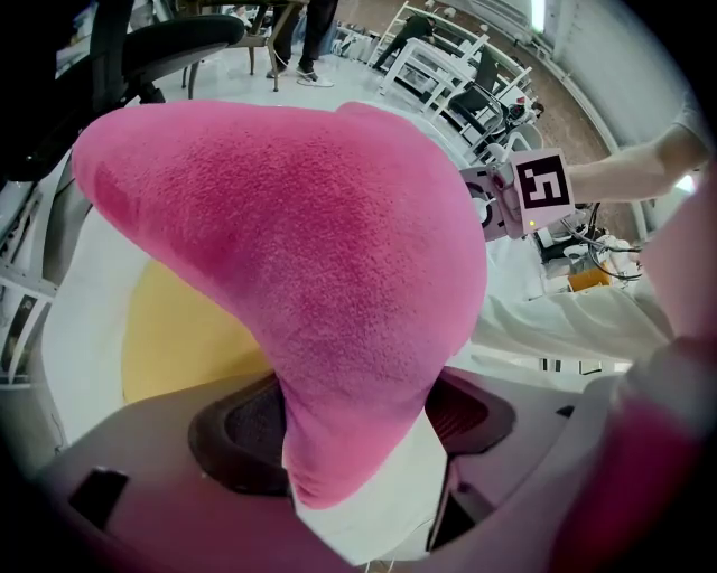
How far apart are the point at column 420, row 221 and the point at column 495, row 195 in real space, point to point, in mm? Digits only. 226
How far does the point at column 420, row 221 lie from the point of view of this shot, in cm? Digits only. 4.6
